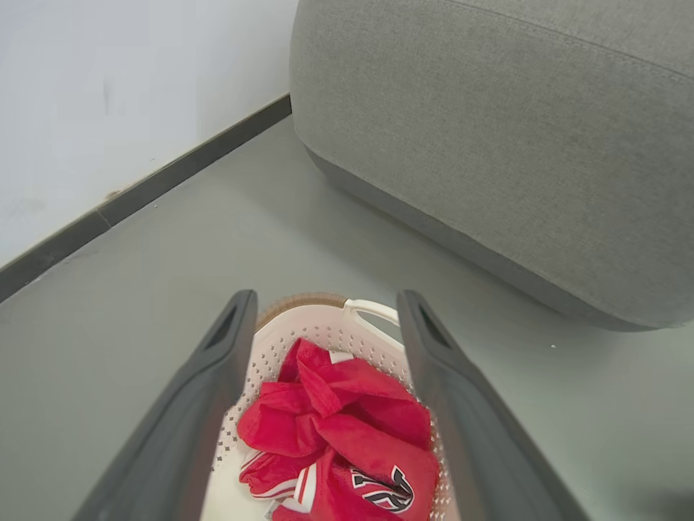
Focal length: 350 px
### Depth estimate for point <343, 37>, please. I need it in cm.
39.5 cm.

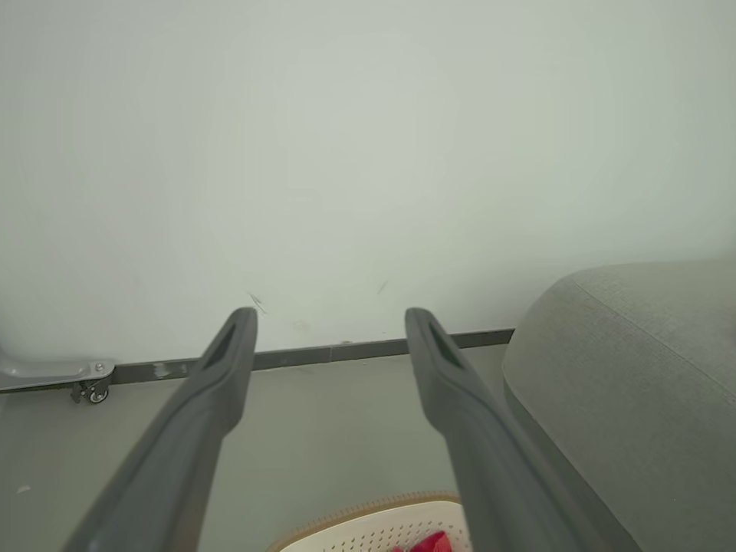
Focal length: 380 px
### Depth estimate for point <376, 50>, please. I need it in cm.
58.6 cm.

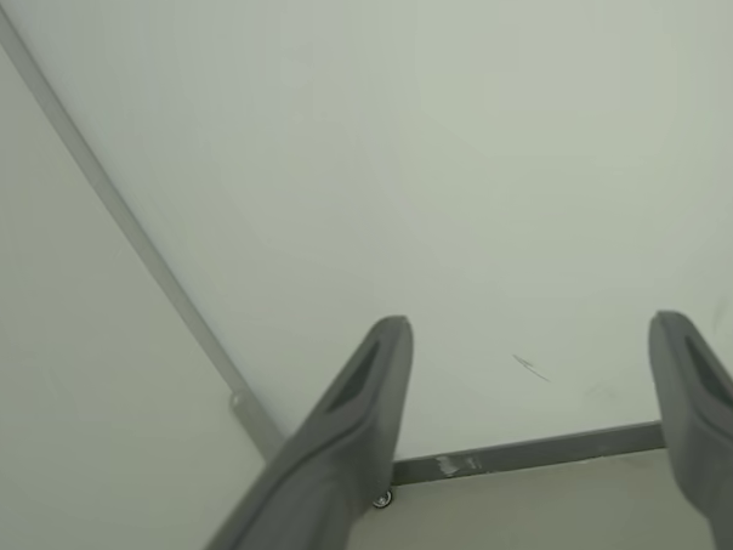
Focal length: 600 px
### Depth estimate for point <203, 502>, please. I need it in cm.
92.3 cm.

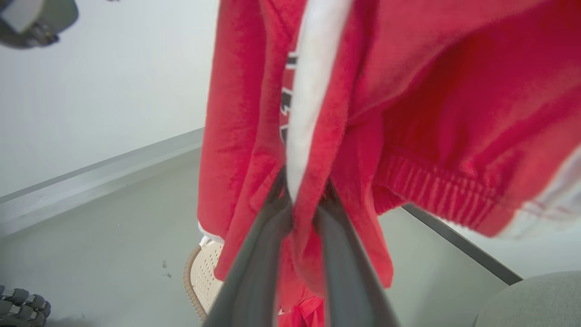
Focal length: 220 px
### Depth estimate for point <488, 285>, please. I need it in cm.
63.5 cm.

